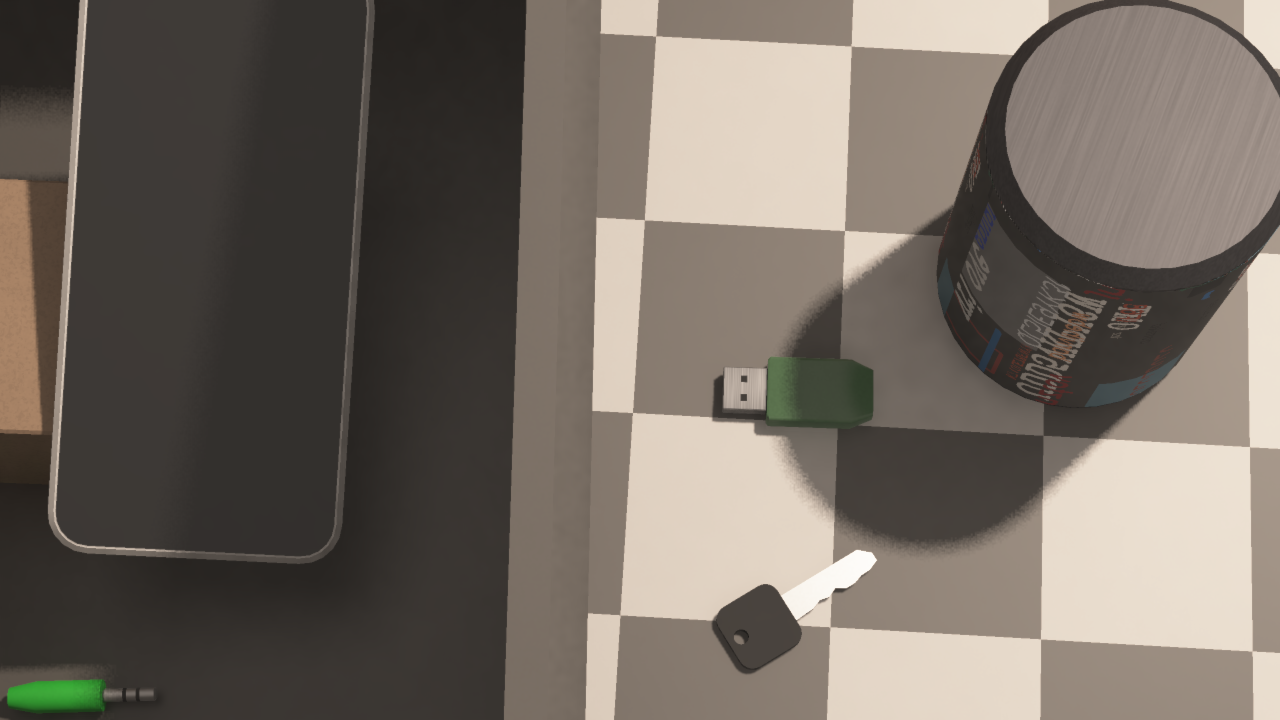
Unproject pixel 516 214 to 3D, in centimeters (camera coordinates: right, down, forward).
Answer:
(-3.4, -4.1, 67.0)

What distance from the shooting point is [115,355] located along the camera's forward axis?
23.15 inches

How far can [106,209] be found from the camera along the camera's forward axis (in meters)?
0.587

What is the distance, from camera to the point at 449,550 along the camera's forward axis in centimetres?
64.3

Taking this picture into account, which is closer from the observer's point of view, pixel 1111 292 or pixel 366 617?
pixel 1111 292

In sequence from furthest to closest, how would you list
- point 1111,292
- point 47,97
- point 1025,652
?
1. point 47,97
2. point 1025,652
3. point 1111,292

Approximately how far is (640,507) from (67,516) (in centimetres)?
15.3

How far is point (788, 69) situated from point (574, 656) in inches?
8.42

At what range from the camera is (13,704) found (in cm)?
62.5

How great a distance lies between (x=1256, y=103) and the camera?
0.563 metres

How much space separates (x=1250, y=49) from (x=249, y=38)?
0.793ft

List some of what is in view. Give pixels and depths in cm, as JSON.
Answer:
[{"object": "key", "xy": [783, 612], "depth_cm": 63.8}]

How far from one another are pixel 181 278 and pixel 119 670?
11.4 cm

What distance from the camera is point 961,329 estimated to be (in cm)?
64.6

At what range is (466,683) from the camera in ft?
2.075

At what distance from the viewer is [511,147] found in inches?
26.59

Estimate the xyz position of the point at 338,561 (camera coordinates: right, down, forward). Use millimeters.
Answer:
(-81, 54, 642)

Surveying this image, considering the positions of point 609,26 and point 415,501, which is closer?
point 415,501
